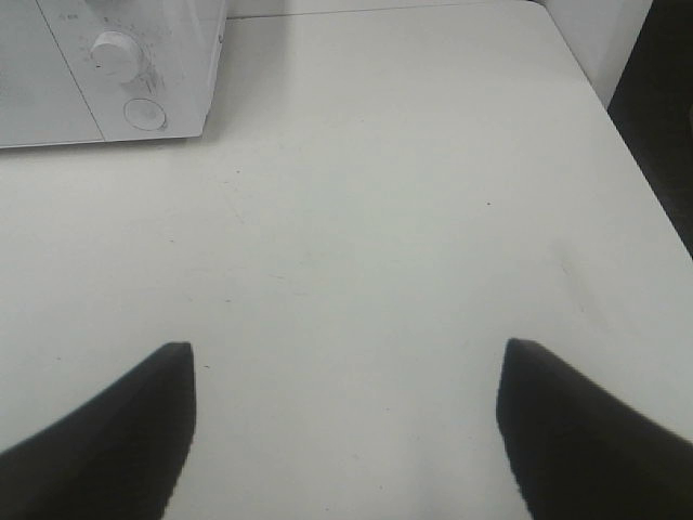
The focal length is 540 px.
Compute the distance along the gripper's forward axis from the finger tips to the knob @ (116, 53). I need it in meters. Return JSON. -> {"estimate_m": 0.353}
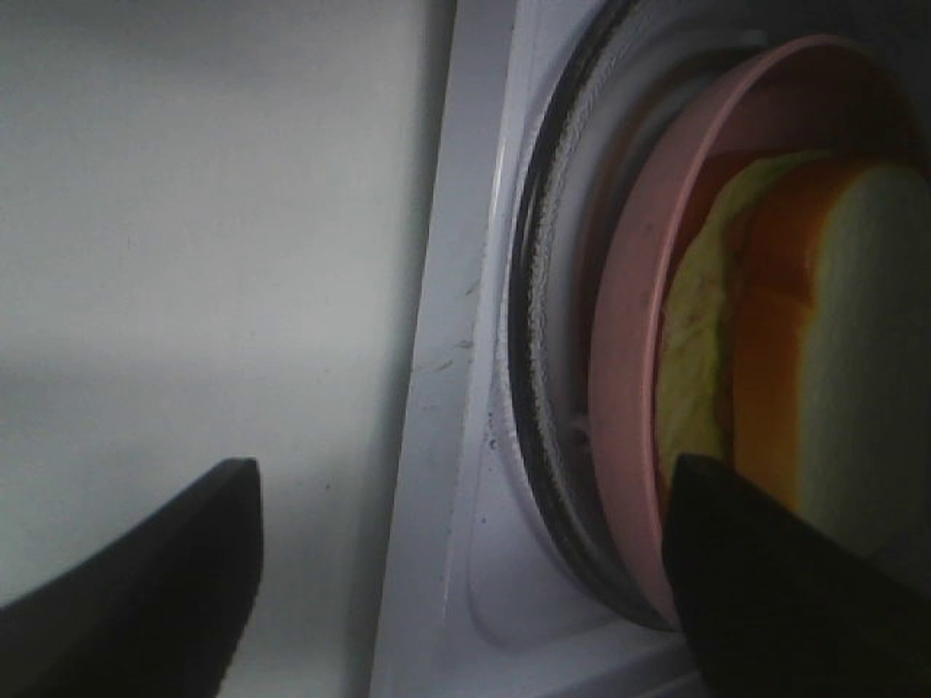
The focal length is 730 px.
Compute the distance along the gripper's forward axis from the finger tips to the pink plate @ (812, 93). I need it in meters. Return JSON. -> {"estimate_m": 0.160}
